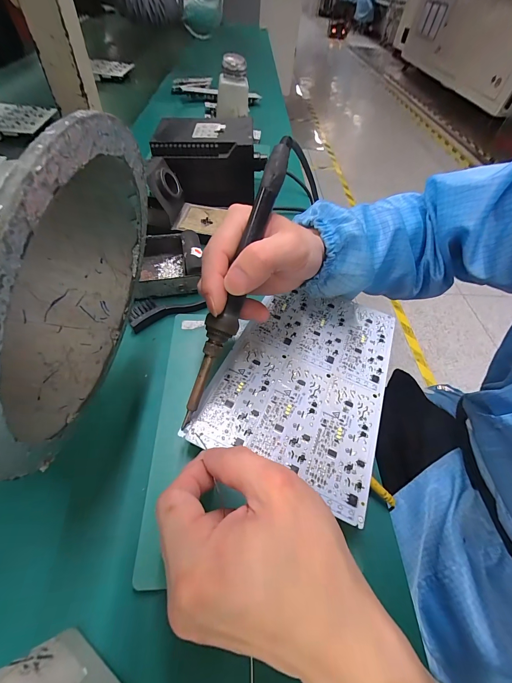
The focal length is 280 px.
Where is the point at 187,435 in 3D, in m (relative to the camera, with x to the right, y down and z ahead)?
(-0.049, 0.067, 0.202)

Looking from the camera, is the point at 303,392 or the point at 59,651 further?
the point at 303,392

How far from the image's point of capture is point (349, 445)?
0.703ft

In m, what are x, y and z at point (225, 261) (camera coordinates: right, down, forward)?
(-0.020, -0.053, 0.187)

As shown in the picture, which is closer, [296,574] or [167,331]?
[296,574]

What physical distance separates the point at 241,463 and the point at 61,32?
1.492ft

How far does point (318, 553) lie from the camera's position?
12.4 centimetres

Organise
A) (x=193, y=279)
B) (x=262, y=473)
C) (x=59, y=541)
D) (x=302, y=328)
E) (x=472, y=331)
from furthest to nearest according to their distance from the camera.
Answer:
(x=472, y=331), (x=193, y=279), (x=302, y=328), (x=59, y=541), (x=262, y=473)

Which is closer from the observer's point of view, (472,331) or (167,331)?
(167,331)

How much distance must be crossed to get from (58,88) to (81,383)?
367mm

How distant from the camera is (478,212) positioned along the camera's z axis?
0.832 feet

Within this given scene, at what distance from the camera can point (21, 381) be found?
174mm

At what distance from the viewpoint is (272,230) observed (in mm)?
196

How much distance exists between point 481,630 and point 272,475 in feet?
1.07

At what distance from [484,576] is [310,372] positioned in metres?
0.29

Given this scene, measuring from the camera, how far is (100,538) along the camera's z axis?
0.21m

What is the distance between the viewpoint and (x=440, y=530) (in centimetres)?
31.3

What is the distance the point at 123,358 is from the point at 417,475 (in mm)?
369

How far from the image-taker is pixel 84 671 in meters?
0.13

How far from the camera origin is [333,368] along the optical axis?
256 millimetres

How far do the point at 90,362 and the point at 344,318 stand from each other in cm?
23.6

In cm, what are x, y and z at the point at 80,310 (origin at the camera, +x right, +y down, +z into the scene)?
(-13.3, -2.3, 21.5)

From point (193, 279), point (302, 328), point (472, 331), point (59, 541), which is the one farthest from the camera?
point (472, 331)
